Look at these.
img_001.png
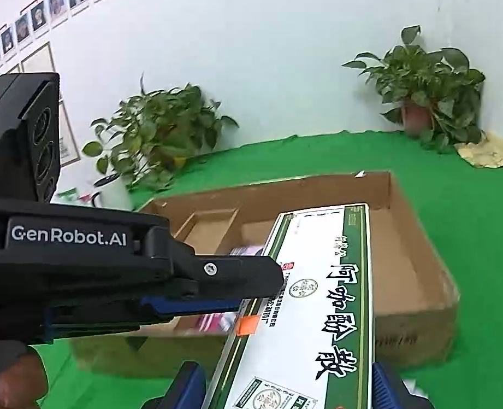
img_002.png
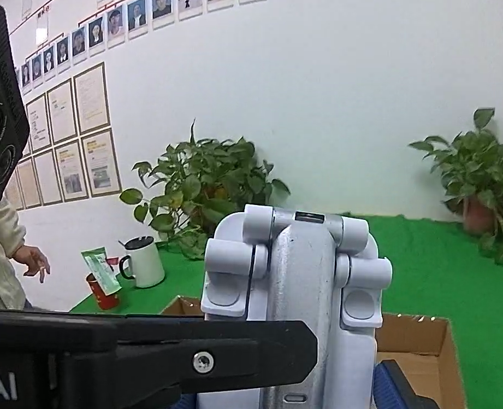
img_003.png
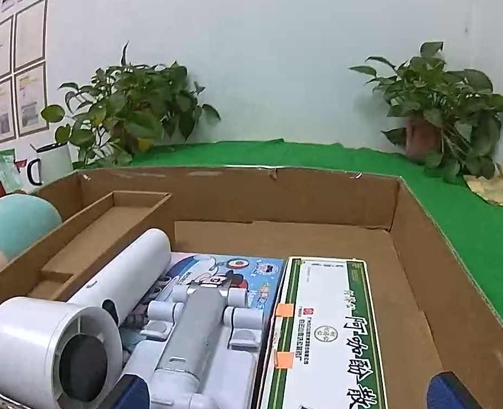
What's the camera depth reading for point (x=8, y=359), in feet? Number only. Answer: 0.3
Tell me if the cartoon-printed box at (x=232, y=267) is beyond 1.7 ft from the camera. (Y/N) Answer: N
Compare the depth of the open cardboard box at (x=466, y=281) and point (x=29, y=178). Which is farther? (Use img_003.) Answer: point (x=29, y=178)
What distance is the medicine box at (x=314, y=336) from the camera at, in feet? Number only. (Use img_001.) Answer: 0.4
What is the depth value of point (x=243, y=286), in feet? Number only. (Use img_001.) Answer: 0.5
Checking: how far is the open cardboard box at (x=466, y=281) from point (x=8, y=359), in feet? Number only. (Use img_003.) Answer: 0.8
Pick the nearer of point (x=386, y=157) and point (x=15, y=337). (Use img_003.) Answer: point (x=15, y=337)
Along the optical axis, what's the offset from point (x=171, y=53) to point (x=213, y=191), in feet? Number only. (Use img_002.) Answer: -0.7
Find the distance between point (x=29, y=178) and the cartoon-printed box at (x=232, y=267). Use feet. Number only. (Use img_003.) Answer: 2.1
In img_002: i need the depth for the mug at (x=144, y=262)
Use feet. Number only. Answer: 2.7
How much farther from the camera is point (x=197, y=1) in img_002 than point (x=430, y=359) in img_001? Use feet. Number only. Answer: 3.1
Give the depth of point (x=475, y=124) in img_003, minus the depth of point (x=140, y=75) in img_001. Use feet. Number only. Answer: -2.1
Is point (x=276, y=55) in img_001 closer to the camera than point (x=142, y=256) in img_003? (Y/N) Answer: N
